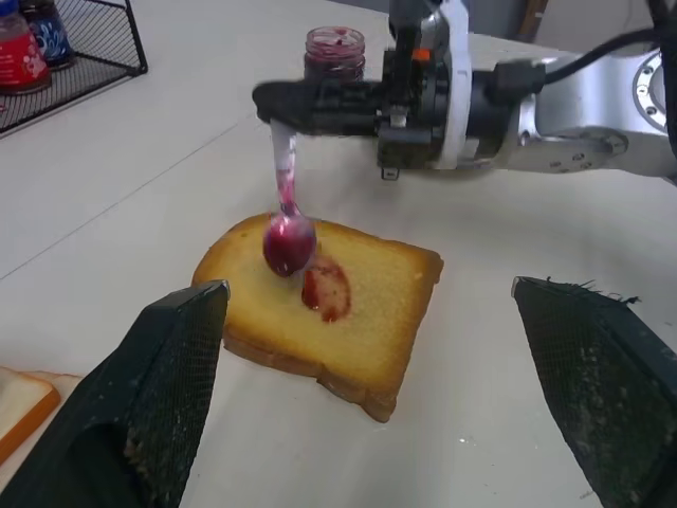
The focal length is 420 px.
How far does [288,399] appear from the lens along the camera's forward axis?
0.217 meters

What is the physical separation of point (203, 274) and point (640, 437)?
217 millimetres

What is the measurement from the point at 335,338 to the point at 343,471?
61 millimetres

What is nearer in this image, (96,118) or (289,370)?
(289,370)

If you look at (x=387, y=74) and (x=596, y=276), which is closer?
(x=387, y=74)

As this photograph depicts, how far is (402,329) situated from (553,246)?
6.12 inches

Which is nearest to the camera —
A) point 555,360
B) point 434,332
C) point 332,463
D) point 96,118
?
point 555,360

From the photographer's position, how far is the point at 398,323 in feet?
0.732

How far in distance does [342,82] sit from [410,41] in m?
0.041

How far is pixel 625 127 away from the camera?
8.17 inches

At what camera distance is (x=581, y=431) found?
76mm

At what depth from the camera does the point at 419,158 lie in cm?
23.7

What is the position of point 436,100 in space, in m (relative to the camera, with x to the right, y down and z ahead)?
(0.051, -0.083, 0.220)

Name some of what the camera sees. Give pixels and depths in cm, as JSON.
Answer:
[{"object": "spoon", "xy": [287, 206], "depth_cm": 25.8}]

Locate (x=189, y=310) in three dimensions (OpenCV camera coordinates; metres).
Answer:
(-0.028, 0.010, 0.078)

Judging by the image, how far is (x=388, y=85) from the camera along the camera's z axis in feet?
0.728

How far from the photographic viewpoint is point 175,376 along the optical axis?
0.070 metres

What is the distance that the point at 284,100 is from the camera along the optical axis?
22.7 centimetres
